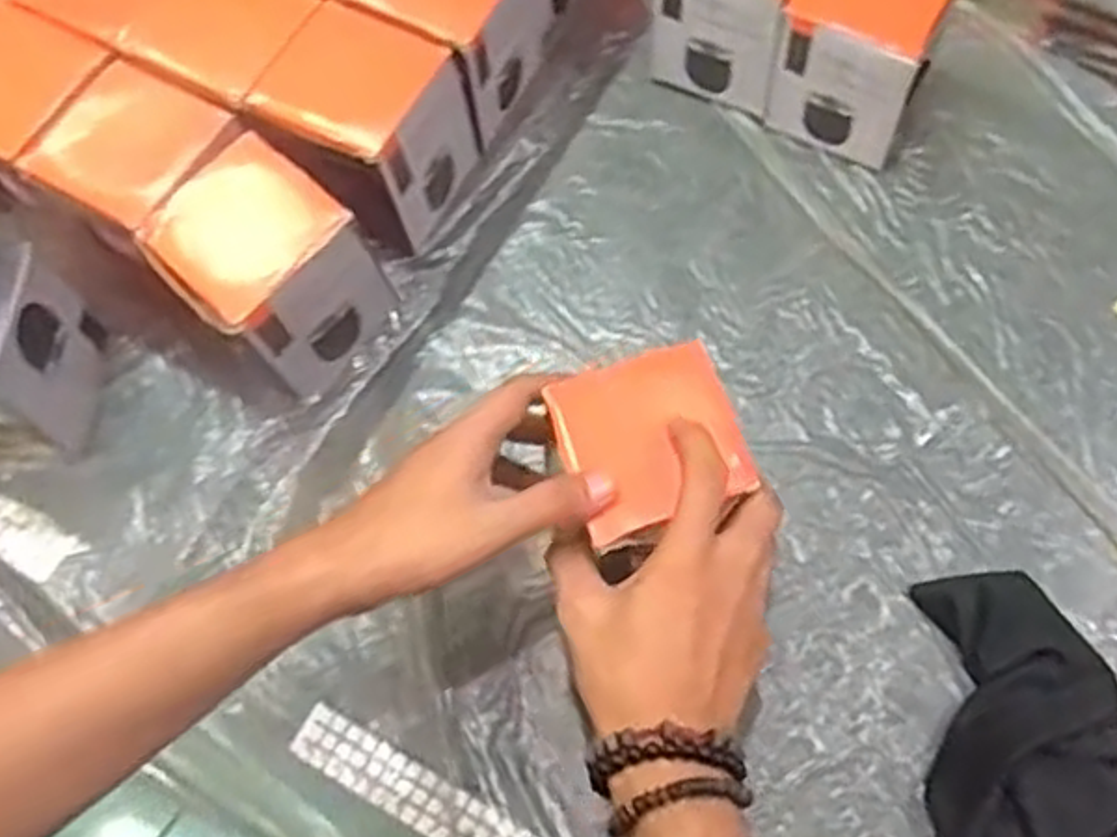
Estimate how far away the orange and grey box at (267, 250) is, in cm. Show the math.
Edge pixels: (183, 183), (365, 345)
Actual size ≈ 14.8 cm
Apparent size = sqrt((365 - 183)^2 + (345 - 183)^2) = 244 px
Focal length ≈ 1110 px
Distance from the camera = focal length * actual size / apparent size = 1110 * 14.8 / 244 = 67.3 cm
